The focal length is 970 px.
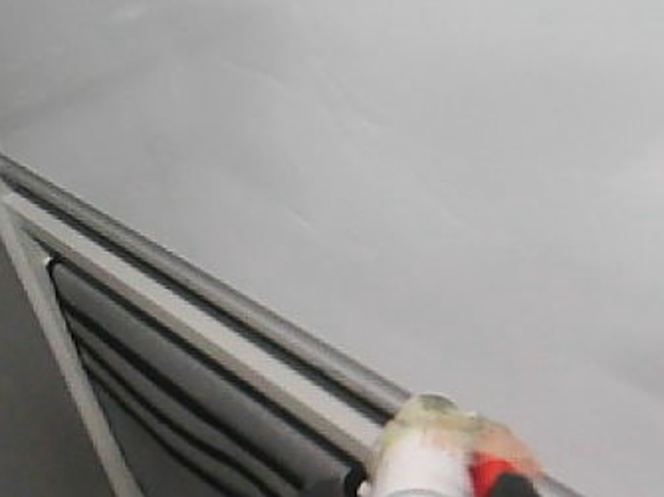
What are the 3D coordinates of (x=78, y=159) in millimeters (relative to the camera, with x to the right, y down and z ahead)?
(-156, -55, 623)

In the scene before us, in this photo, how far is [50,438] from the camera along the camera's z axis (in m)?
1.077

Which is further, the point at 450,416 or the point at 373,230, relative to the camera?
the point at 373,230

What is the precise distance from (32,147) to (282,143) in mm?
312

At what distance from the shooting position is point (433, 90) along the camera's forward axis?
0.328 meters

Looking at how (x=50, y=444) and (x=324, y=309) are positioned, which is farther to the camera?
(x=50, y=444)

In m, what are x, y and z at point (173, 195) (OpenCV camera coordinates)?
(-0.085, -0.029, 0.538)

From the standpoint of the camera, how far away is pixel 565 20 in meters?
0.271

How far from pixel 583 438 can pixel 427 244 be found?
95 millimetres

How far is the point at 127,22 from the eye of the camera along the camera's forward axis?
479 millimetres

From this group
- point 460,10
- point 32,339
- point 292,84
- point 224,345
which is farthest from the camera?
point 32,339

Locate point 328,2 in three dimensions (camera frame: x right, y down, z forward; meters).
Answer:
(-0.001, -0.087, 0.350)

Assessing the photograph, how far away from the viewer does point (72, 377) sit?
3.005ft

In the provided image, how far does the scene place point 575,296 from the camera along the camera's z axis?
1.054ft

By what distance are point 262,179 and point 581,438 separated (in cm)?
18.8

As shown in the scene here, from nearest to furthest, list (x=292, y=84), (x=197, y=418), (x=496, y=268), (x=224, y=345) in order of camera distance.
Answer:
(x=496, y=268), (x=292, y=84), (x=224, y=345), (x=197, y=418)

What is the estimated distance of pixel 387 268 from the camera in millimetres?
405

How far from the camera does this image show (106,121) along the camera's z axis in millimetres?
559

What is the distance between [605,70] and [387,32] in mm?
89

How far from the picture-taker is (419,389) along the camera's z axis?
0.435 meters

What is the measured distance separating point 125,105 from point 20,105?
159mm

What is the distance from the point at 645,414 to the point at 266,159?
0.205 metres
